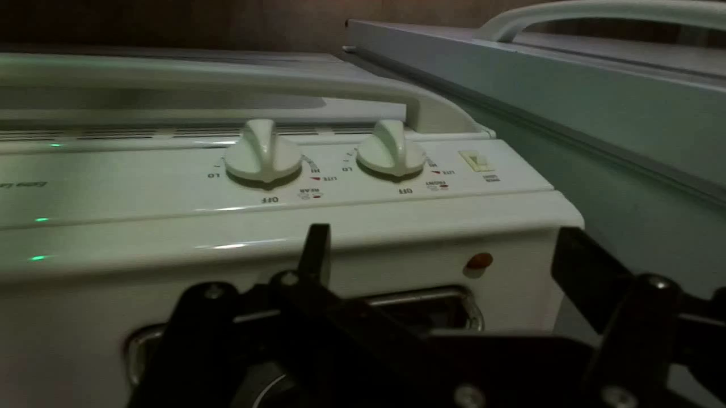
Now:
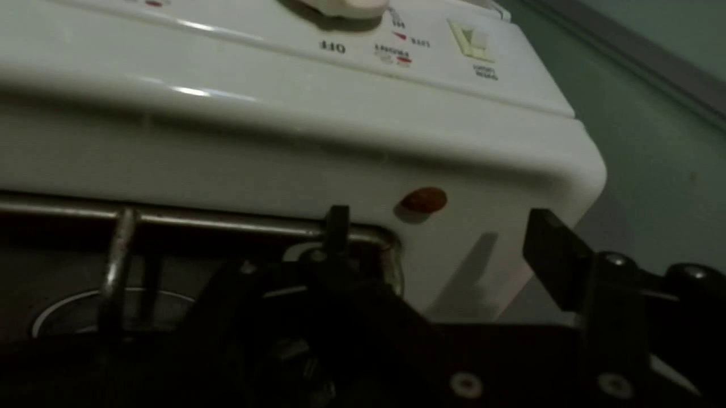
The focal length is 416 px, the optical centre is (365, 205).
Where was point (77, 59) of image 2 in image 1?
[304, 235]
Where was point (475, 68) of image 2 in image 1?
[484, 177]
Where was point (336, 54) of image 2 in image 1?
[408, 194]
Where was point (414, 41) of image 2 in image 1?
[445, 172]
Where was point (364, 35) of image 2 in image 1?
[417, 179]
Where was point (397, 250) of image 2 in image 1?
[471, 296]
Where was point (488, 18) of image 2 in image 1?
[483, 141]
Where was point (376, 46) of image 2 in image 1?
[426, 183]
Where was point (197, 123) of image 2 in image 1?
[357, 250]
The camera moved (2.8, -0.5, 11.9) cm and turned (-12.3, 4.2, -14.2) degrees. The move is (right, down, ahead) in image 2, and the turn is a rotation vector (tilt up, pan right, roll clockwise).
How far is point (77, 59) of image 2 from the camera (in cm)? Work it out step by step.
Same point in image 1: (304, 235)
Lens distortion: small
Corrected for the turn = (304, 235) rotated by (12.3, -4.2, 14.2) degrees = (277, 126)
Disparity in x = 277 - 77 = 200 px
Pixels from centre = 277 - 365 = -88 px
Depth = (focal length * move right - pixels from centre * move ahead) / disparity = (416 * 2.8 - (-88) * 11.9) / 200 = (1164.8 - (-1047.2)) / 200 = 2212 / 200 = 11.1 cm
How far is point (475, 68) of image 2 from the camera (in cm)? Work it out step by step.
Same point in image 1: (484, 177)
Lens distortion: small
Corrected for the turn = (484, 177) rotated by (12.3, -4.2, 14.2) degrees = (469, 114)
Disparity in y = 114 - 68 = 46 px
Pixels from centre = 114 - 205 = -91 px
Depth = (focal length * move down - pixels from centre * move ahead) / disparity = (416 * (-0.5) - (-91) * 11.9) / 46 = (-208 - (-1082.9)) / 46 = 874.9 / 46 = 19.0 cm
